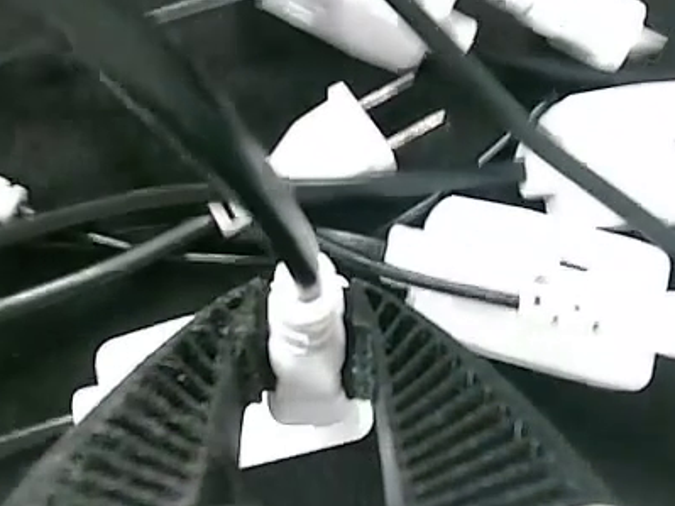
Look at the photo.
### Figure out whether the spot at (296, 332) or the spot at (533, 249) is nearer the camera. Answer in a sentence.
The spot at (296, 332) is nearer the lens.

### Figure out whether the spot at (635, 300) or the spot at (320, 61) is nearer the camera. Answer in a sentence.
The spot at (635, 300) is nearer the lens.

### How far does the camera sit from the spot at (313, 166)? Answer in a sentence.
It's 158 millimetres away.

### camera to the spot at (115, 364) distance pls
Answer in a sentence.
The camera is 145 millimetres from the spot at (115, 364).

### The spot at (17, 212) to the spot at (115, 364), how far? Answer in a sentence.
It comes to 40 millimetres.

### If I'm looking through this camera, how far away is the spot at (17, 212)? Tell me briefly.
Approximately 159 millimetres.

